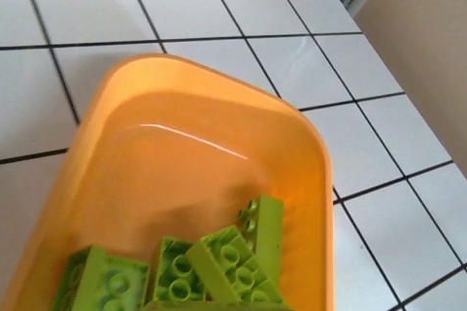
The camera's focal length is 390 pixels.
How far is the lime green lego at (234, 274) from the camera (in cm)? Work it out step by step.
Real span ~ 3.6 cm
Edges: (208, 292), (256, 260)
Apparent span = sqrt((256 - 208)**2 + (292 - 260)**2) = 58 px
Depth = focal length * real span / apparent span = 390 * 3.6 / 58 = 24.2 cm
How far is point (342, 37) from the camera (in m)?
0.478
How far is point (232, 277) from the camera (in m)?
0.222
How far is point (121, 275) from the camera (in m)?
0.227
